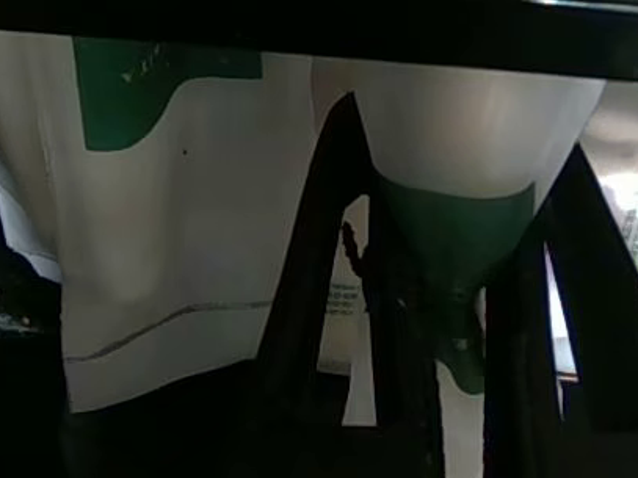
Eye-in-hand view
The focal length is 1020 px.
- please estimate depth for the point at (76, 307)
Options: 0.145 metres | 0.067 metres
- 0.145 metres
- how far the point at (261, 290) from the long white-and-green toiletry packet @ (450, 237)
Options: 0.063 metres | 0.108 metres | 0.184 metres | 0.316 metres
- 0.063 metres
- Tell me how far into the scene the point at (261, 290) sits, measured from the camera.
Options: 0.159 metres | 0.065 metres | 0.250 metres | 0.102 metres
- 0.159 metres
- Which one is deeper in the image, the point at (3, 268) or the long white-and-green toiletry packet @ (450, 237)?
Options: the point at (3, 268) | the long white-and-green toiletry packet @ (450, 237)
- the point at (3, 268)
